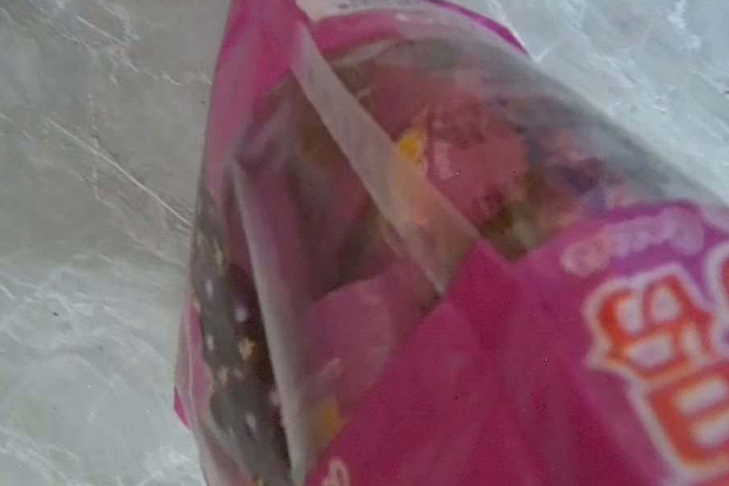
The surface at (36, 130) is 0.000 m above the floor.
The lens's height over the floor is 0.224 m.
